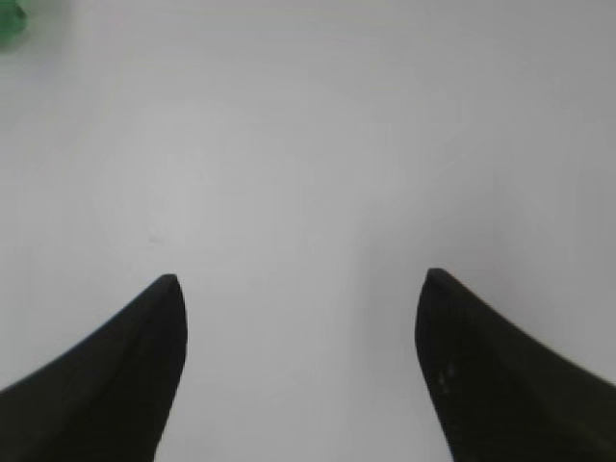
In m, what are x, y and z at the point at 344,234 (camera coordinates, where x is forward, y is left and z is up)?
(0.389, -0.028, -0.017)

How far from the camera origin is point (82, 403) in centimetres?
6.7

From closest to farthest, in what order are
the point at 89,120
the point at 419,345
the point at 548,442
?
the point at 548,442 → the point at 419,345 → the point at 89,120

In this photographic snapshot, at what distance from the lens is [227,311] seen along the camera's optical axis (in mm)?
389

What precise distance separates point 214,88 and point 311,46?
0.279 ft

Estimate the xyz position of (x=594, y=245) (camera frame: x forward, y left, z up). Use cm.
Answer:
(39.4, -23.5, -2.7)

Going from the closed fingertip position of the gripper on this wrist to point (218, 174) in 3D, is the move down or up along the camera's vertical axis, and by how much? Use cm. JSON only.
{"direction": "up", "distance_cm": 5.7}

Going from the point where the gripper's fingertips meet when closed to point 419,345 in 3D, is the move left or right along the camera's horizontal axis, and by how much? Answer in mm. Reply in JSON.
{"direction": "right", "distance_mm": 30}

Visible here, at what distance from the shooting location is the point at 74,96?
37.9cm

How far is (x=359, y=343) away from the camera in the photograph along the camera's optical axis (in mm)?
392

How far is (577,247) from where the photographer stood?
393mm

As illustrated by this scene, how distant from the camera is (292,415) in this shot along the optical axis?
1.293 feet

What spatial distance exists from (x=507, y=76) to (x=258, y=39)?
0.204 m

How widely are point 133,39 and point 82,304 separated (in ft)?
0.711

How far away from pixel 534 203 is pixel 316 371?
0.227 meters

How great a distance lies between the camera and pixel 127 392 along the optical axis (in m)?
0.083

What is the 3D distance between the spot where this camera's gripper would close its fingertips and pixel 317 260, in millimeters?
268

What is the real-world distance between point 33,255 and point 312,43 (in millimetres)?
282

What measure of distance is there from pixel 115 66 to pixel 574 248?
1.313ft

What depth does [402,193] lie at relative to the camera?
1.274 ft

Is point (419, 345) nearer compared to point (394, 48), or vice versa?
point (419, 345)

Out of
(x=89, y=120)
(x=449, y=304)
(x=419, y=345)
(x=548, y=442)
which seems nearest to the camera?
(x=548, y=442)

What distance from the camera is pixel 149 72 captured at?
38.0cm

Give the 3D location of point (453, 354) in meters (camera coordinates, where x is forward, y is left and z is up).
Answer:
(0.101, -0.030, -0.030)

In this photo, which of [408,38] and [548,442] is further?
[408,38]

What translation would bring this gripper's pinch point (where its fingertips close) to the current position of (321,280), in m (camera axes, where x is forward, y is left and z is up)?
(0.269, -0.011, -0.030)
